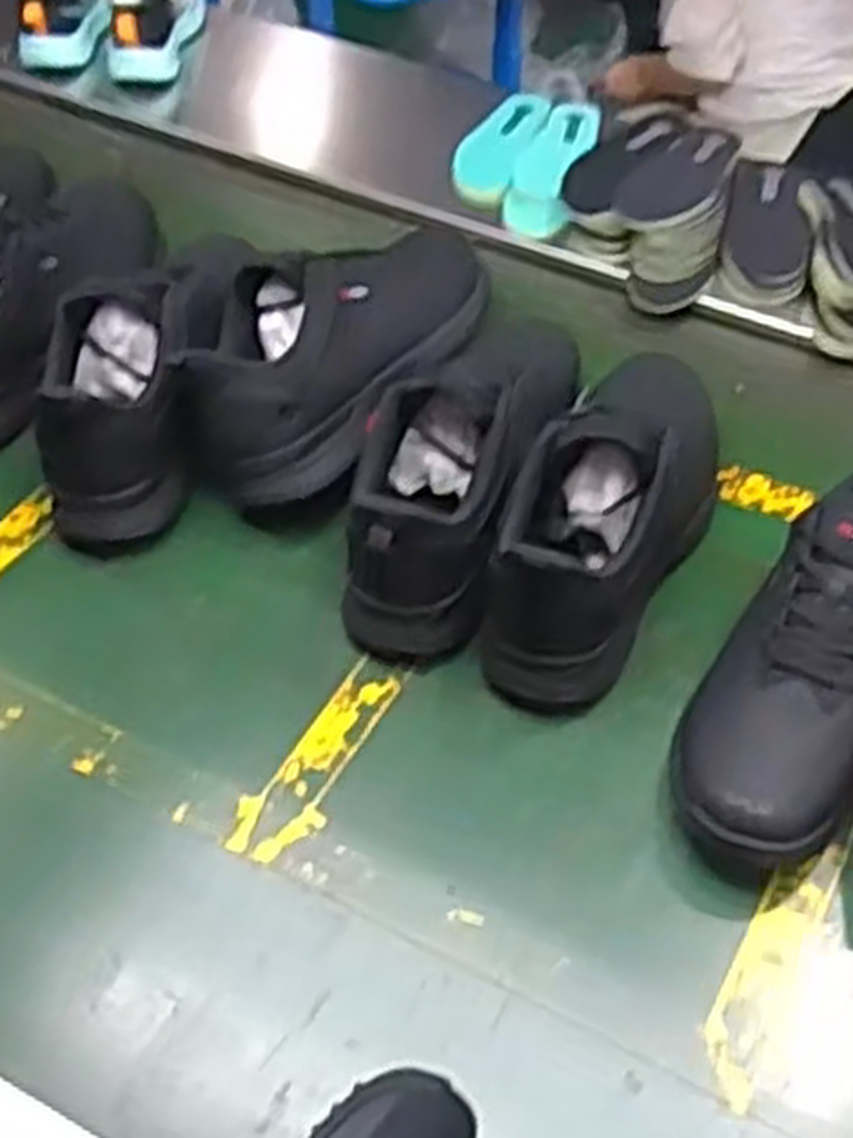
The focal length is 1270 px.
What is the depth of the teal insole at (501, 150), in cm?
125.3
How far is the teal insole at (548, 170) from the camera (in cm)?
120.7
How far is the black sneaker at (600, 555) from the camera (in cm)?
86.7
